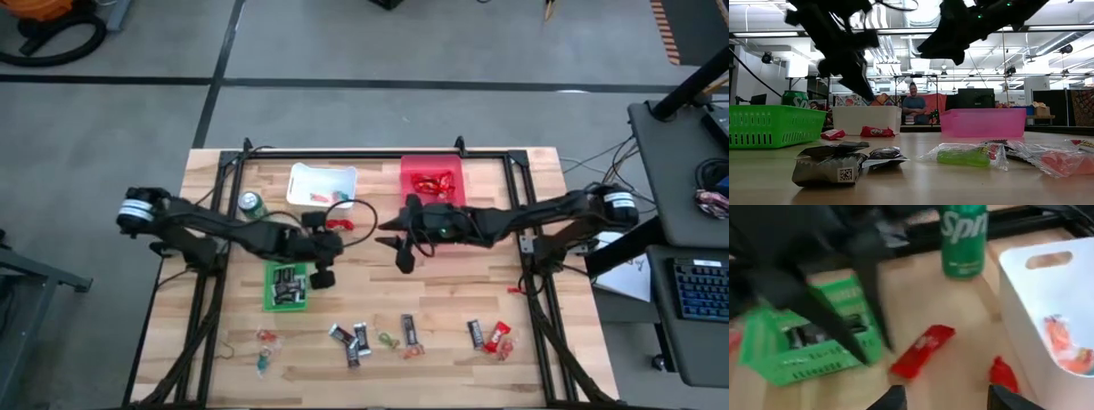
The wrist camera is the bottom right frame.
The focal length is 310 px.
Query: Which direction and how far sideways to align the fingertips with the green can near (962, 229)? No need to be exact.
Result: Right by 4 centimeters
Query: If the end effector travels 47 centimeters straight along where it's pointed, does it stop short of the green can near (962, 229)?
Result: No
